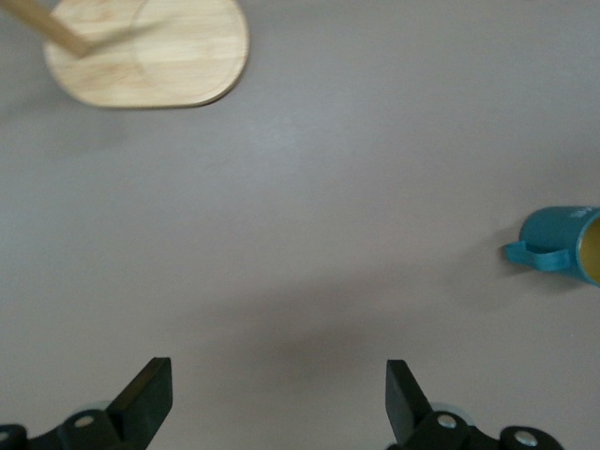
### Would swinging the camera left bring the handle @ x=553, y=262 closer to the middle of the image?
no

### For a narrow frame that holds only half the photo, right or left, which half should go in so the handle is included?
right

